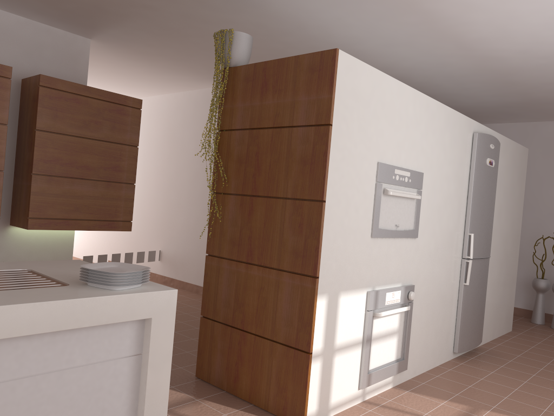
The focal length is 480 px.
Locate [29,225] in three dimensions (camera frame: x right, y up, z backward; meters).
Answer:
(-1.91, -0.14, -3.70)

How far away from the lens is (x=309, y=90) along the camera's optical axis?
2602 mm

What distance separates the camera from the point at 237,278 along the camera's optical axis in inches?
114

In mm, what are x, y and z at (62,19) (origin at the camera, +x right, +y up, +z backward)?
(-1732, 1522, -3874)

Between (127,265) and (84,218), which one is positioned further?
(84,218)

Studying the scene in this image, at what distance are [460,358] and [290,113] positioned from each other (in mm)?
2700

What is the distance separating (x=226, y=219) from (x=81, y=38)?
2487 mm

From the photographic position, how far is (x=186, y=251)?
5973mm

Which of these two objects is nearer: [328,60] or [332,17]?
[328,60]

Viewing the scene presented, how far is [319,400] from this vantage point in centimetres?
260

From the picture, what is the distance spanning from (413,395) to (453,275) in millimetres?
1157

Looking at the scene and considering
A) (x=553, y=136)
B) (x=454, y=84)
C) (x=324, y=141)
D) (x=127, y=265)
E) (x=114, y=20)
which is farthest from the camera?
(x=553, y=136)

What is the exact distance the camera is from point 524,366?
3.97m

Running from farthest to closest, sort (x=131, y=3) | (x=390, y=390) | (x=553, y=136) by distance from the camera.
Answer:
(x=553, y=136) > (x=131, y=3) > (x=390, y=390)

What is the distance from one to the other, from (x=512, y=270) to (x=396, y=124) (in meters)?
2.97

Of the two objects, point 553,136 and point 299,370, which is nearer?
point 299,370

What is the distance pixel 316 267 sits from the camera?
2509 millimetres

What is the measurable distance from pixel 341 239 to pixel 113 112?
252cm

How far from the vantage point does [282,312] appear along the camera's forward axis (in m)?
2.65

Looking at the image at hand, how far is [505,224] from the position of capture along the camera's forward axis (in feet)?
15.8

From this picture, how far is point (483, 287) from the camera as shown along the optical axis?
4.29 m

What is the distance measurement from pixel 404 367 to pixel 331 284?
1.13 meters

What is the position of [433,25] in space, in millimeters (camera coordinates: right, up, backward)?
(1087, 1271, -3341)
